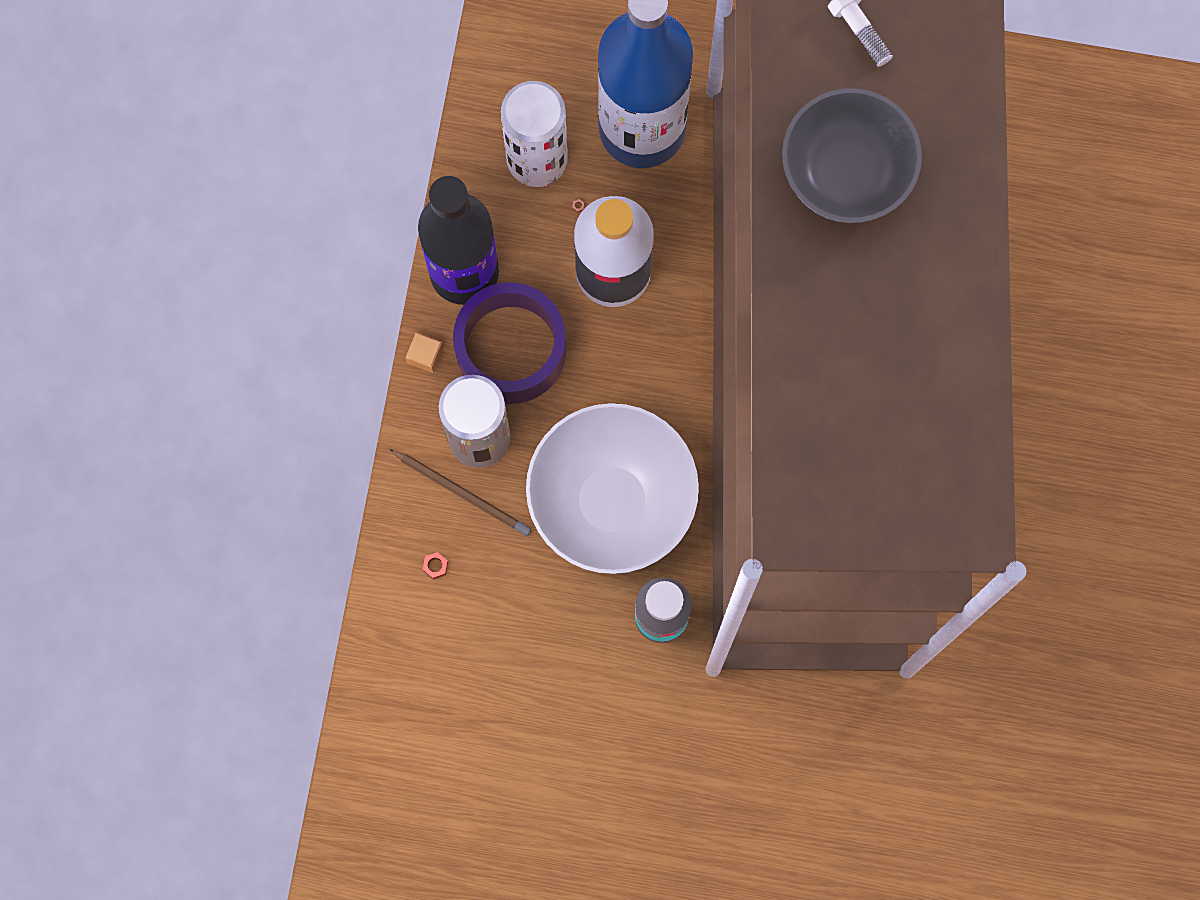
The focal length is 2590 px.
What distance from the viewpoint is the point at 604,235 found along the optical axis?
2076mm

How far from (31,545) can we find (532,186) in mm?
1145

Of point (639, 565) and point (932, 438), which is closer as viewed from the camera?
point (932, 438)

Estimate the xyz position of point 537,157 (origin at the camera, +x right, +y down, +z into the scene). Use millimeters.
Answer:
(-52, -244, 2159)

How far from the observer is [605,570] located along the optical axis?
2.122 m

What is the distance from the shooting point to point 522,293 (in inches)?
85.81

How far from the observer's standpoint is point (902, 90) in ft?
5.417

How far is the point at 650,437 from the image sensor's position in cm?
217.6

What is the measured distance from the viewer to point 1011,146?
225.3 centimetres

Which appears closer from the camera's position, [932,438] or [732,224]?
[932,438]

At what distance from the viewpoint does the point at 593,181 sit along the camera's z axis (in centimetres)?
224.8

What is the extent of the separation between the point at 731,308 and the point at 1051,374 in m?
0.347

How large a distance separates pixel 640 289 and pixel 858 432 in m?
0.622

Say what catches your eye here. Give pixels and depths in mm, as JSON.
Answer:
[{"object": "pencil", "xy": [462, 493], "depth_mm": 2189}, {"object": "bottle", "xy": [662, 610], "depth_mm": 2070}]

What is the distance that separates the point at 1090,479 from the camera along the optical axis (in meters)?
2.198

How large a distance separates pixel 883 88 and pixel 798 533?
0.293 metres

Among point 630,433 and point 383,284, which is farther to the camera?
point 383,284

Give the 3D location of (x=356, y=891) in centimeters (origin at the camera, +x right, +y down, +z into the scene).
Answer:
(-20.0, 36.3, 213.4)
